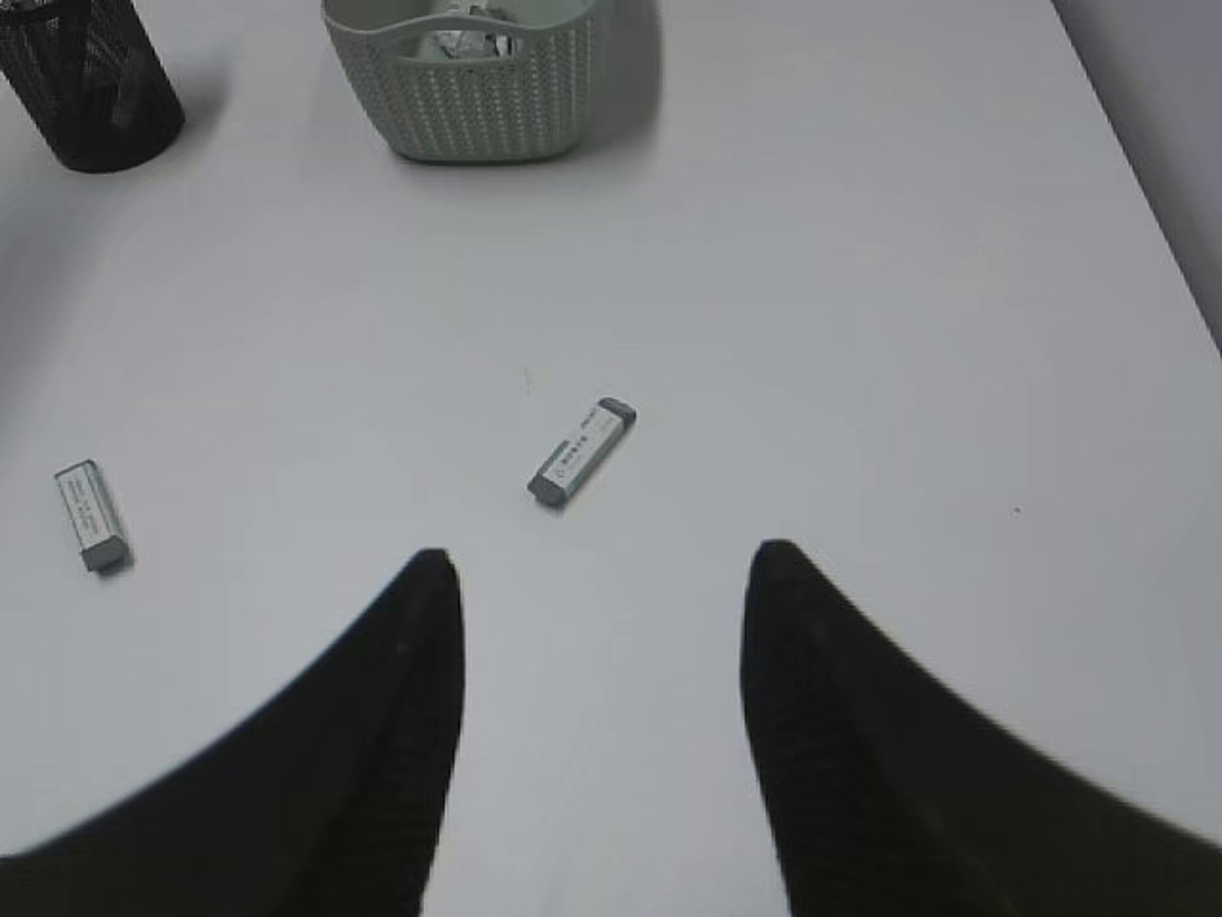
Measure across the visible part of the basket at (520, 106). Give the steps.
Actual span ≈ 13.2 cm
Edges: (350, 81), (602, 81)
Span in the image = 602 - 350 = 252 px
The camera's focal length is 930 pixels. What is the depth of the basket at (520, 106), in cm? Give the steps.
Depth = focal length * actual span / span in the image = 930 * 13.2 / 252 = 48.7 cm
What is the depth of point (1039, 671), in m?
0.353
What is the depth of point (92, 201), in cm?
53.1
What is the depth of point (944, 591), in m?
0.373
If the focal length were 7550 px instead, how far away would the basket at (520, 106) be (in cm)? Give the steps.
Depth = focal length * actual span / span in the image = 7550 * 13.2 / 252 = 395.5 cm
